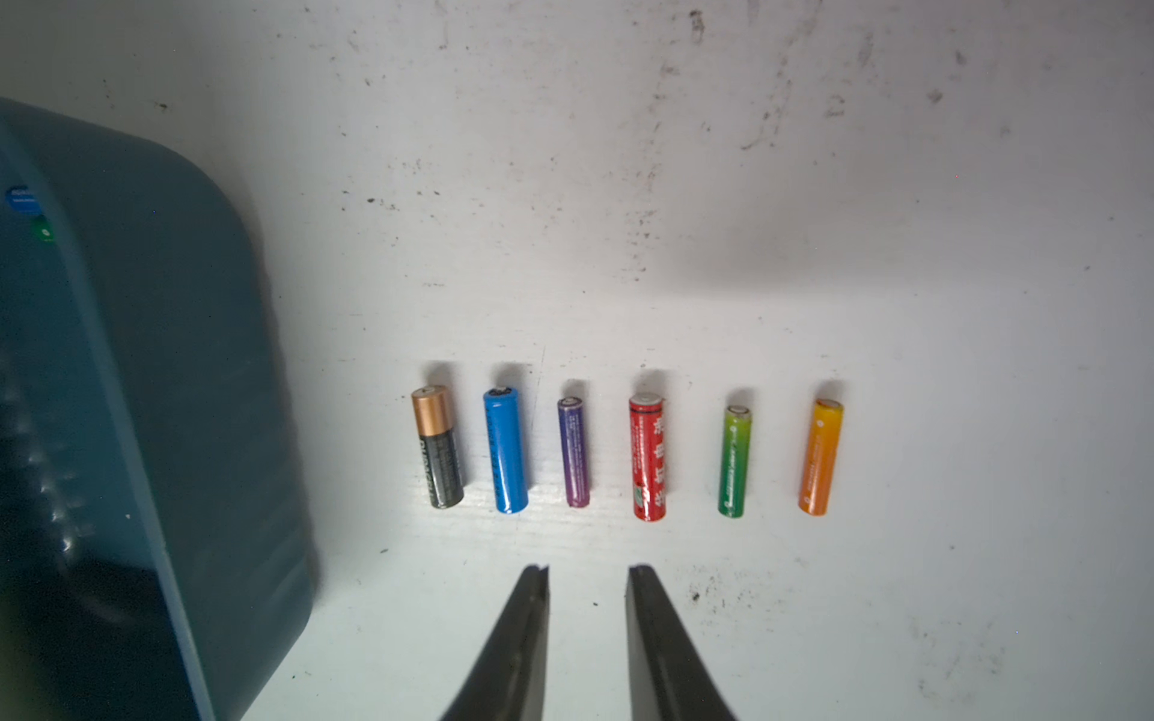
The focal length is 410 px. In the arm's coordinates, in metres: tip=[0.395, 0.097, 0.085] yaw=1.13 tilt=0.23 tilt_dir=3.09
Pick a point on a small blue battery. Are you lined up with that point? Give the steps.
Small blue battery: at (502, 411)
Spot straight below the gripper: (595, 438)
Error right in the picture: about -0.036 m
Error up in the picture: about 0.014 m
Picture right, in the arm's axes = (cos(yaw), sin(yaw)) = (cos(1.13), sin(1.13)) = (0.427, 0.904)
Picture up, in the arm's axes = (-sin(yaw), cos(yaw)) = (-0.904, 0.427)
Move = error right * picture right + error up * picture up = -0.036 * (0.427, 0.904) + 0.014 * (-0.904, 0.427) = (-0.028, -0.027) m
Goal = tip + move = (0.395, 0.097) + (-0.028, -0.027) = (0.367, 0.070) m
Distance to move = sqrt((-0.028)^2 + (-0.027)^2) = 0.039 m
Lined up (within 0.02 m)? 0.039 >= 0.02, so no
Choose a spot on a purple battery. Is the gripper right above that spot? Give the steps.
Purple battery: at (571, 407)
Spot straight below the gripper: (595, 438)
Error right in the picture: about -0.010 m
Error up in the picture: about 0.016 m
Picture right, in the arm's axes = (cos(yaw), sin(yaw)) = (cos(1.13), sin(1.13)) = (0.427, 0.904)
Picture up, in the arm's axes = (-sin(yaw), cos(yaw)) = (-0.904, 0.427)
Move = error right * picture right + error up * picture up = -0.010 * (0.427, 0.904) + 0.016 * (-0.904, 0.427) = (-0.019, -0.002) m
Goal = tip + move = (0.395, 0.097) + (-0.019, -0.002) = (0.376, 0.095) m
Distance to move = sqrt((-0.019)^2 + (-0.002)^2) = 0.019 m
Lined up (within 0.02 m)? 0.019 < 0.02, so yes
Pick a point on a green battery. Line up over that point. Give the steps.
Green battery: at (735, 441)
Spot straight below the gripper: (595, 438)
Error right in the picture: about 0.054 m
Error up in the picture: about 0.005 m
Picture right, in the arm's axes = (cos(yaw), sin(yaw)) = (cos(1.13), sin(1.13)) = (0.427, 0.904)
Picture up, in the arm's axes = (-sin(yaw), cos(yaw)) = (-0.904, 0.427)
Move = error right * picture right + error up * picture up = 0.054 * (0.427, 0.904) + 0.005 * (-0.904, 0.427) = (0.019, 0.051) m
Goal = tip + move = (0.395, 0.097) + (0.019, 0.051) = (0.414, 0.148) m
Distance to move = sqrt(0.019^2 + 0.051^2) = 0.054 m
Lined up before the move (within 0.02 m)? 0.054 >= 0.02, so no
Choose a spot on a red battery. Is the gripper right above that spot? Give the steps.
Red battery: at (647, 424)
Spot straight below the gripper: (595, 438)
Error right in the picture: about 0.020 m
Error up in the picture: about 0.012 m
Picture right, in the arm's axes = (cos(yaw), sin(yaw)) = (cos(1.13), sin(1.13)) = (0.427, 0.904)
Picture up, in the arm's axes = (-sin(yaw), cos(yaw)) = (-0.904, 0.427)
Move = error right * picture right + error up * picture up = 0.020 * (0.427, 0.904) + 0.012 * (-0.904, 0.427) = (-0.002, 0.023) m
Goal = tip + move = (0.395, 0.097) + (-0.002, 0.023) = (0.393, 0.120) m
Distance to move = sqrt((-0.002)^2 + 0.023^2) = 0.023 m
Lined up (within 0.02 m)? 0.023 >= 0.02, so no
